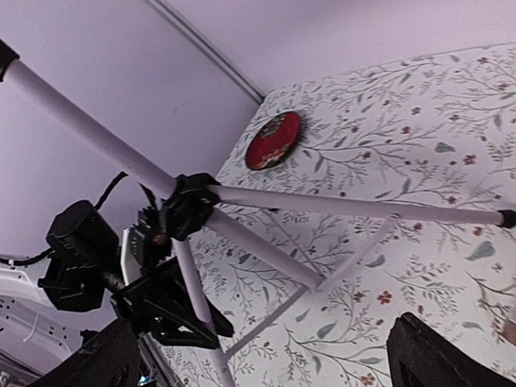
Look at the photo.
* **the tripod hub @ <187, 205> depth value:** 234 mm
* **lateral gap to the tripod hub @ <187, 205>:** left 54 mm
